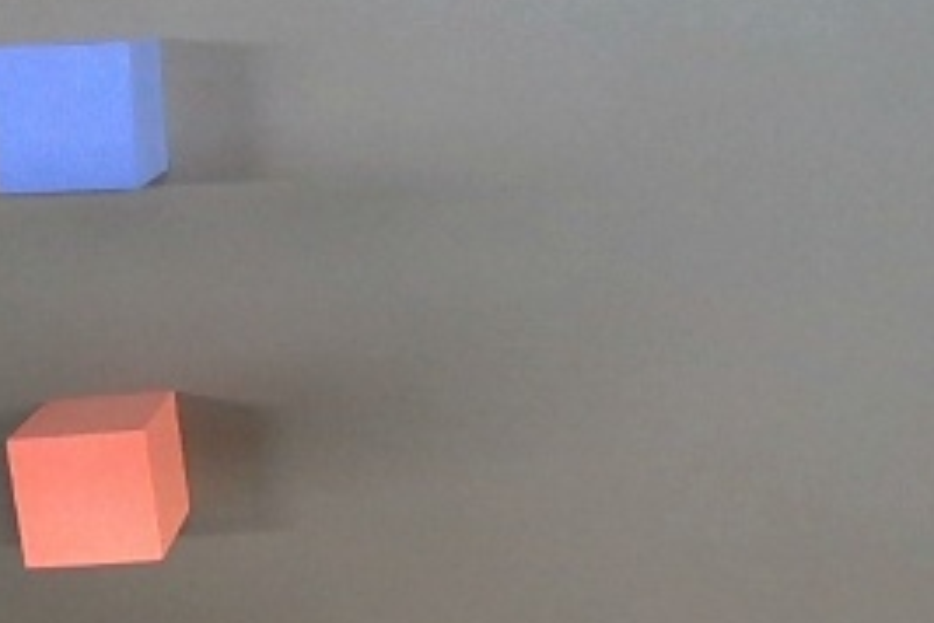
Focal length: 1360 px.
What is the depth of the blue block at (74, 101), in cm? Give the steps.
True span ~ 6.2 cm
Edge pixels: (72, 42), (79, 192)
Span in pixels = sqrt((79 - 72)**2 + (192 - 42)**2) = 150 px
Depth = focal length * true span / span in pixels = 1360 * 6.2 / 150 = 56.2 cm
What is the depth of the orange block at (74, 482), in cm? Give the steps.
True span ~ 7.7 cm
Edge pixels: (10, 487), (185, 474)
Span in pixels = sqrt((185 - 10)**2 + (487 - 474)**2) = 175 px
Depth = focal length * true span / span in pixels = 1360 * 7.7 / 175 = 59.8 cm
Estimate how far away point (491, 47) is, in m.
0.603
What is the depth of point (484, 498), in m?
0.648
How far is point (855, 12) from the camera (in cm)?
59.4
